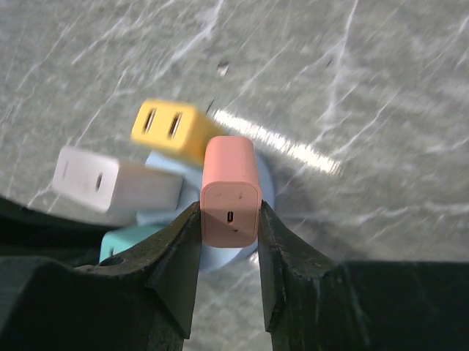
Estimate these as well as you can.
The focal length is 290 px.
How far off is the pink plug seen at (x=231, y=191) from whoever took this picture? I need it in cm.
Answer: Around 12.6cm.
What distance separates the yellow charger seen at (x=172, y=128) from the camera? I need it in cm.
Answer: Approximately 15.2cm.
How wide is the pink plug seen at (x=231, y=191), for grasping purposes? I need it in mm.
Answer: I'd put it at 26mm.
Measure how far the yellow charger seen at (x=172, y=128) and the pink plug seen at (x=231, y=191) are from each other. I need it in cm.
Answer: Approximately 5.2cm.
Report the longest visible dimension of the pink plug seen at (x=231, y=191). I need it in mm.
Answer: Maybe 59mm.
